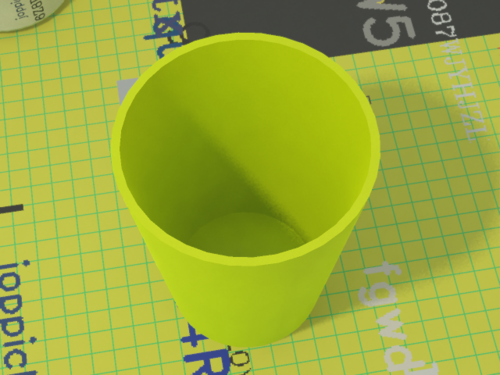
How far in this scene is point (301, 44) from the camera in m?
0.387

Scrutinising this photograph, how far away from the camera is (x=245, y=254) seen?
0.467 metres

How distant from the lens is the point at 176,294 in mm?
419

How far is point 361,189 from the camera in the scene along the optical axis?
1.202ft

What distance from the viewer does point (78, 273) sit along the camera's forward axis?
467 millimetres

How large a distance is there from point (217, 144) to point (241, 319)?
0.230 feet

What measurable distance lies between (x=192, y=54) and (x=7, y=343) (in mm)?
149

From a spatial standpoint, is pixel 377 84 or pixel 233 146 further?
pixel 377 84

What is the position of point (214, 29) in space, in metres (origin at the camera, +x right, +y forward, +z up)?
(-0.017, 0.526, 0.075)

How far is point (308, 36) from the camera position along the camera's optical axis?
52.4 cm

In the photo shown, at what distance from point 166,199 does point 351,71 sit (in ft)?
0.423

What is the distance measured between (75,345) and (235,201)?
8.9cm

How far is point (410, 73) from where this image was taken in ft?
1.687

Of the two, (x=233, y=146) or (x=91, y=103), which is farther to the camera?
(x=91, y=103)

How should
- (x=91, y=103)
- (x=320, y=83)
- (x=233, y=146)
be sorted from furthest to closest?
(x=91, y=103) → (x=233, y=146) → (x=320, y=83)

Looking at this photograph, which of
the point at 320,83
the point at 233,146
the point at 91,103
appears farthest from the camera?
the point at 91,103

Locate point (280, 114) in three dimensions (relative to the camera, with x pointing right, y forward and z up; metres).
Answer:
(0.012, 0.418, 0.027)

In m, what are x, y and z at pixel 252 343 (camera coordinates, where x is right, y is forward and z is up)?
(0.001, 0.446, -0.062)

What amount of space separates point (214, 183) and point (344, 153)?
7.3cm

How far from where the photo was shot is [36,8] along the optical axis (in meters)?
0.514

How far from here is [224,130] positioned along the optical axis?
429 mm

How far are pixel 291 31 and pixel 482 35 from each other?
0.090 m
